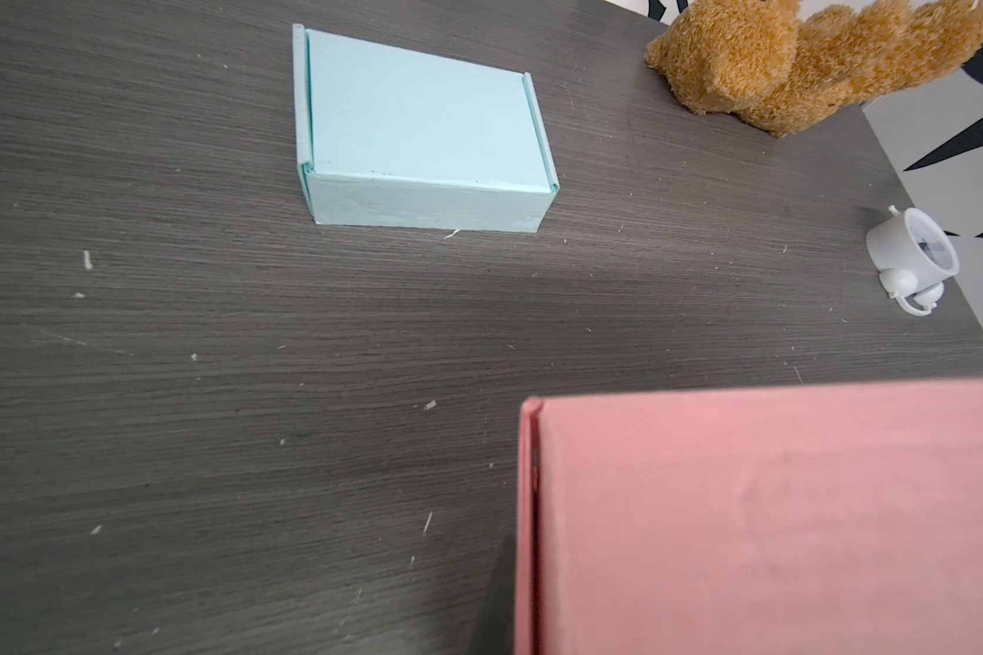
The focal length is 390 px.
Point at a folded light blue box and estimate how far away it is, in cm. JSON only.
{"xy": [422, 128], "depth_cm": 24.4}
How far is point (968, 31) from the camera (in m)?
0.39
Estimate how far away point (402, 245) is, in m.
0.26
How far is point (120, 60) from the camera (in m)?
0.23
